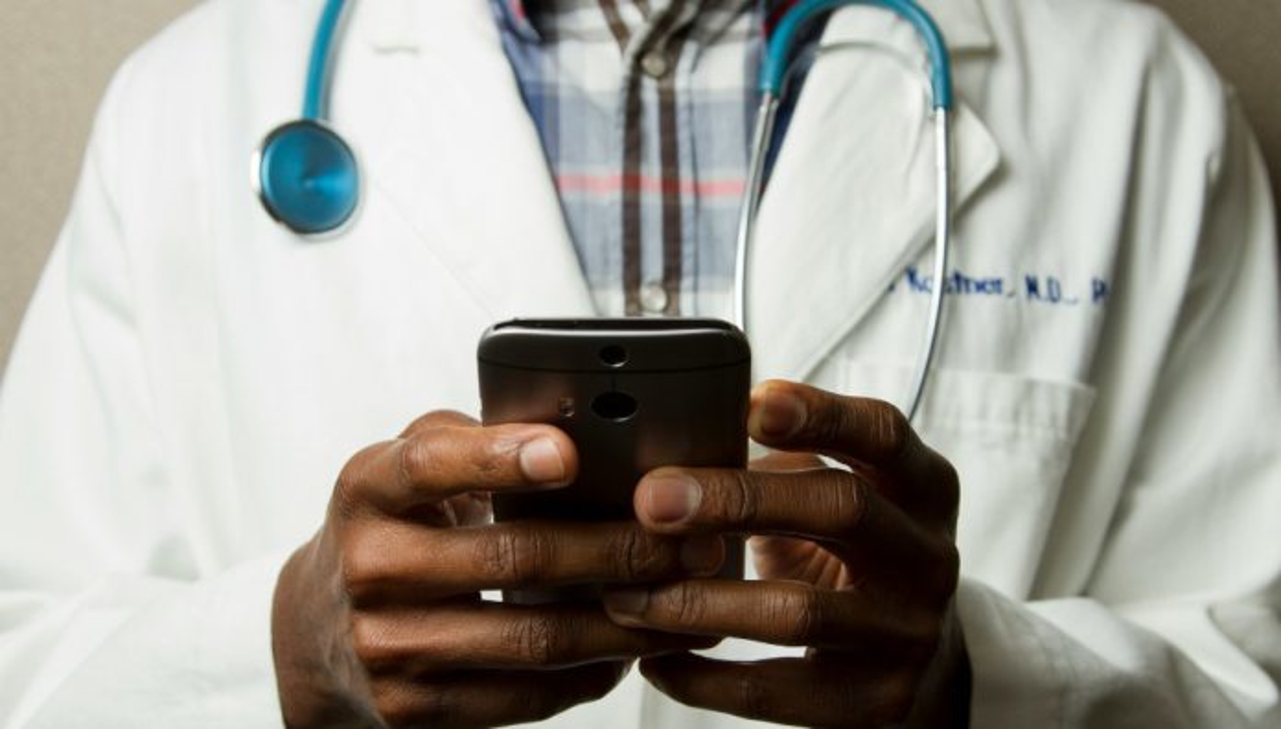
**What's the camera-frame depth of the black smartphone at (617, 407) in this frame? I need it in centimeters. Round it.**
~45 centimeters

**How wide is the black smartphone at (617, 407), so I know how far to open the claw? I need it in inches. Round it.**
~3 inches

